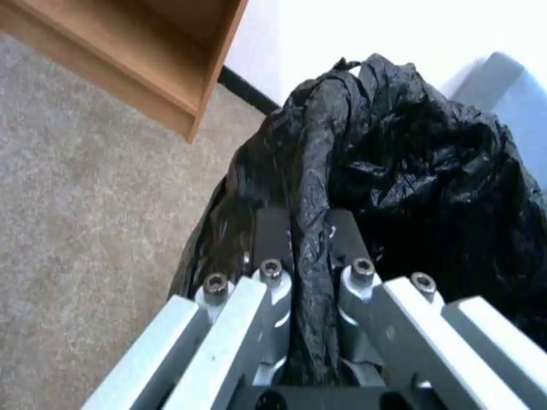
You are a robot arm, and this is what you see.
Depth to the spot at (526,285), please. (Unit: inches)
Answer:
about 7.6 in
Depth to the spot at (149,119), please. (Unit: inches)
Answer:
about 24.1 in
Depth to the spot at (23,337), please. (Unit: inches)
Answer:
about 11.8 in
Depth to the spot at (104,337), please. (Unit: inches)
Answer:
about 13.6 in
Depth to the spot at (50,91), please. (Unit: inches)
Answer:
about 19.5 in
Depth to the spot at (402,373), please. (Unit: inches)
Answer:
about 2.5 in
